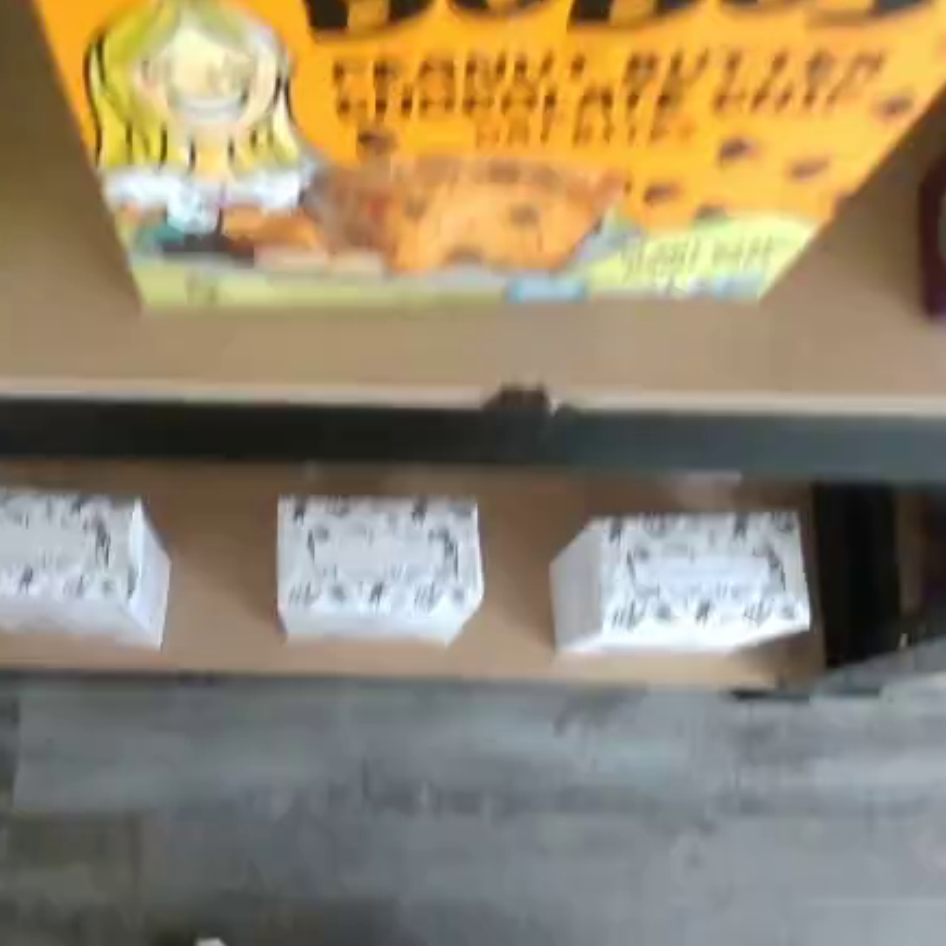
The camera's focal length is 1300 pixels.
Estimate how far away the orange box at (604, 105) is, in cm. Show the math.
True size: about 15.2 cm
Opposite edges: (74, 105), (925, 105)
Size in pixels = 925 - 74 = 851 px
Distance from the camera = focal length * true size / size in pixels = 1300 * 15.2 / 851 = 23.2 cm
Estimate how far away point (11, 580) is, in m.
0.79
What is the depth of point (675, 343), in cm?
32.2
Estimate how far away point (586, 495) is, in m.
0.98
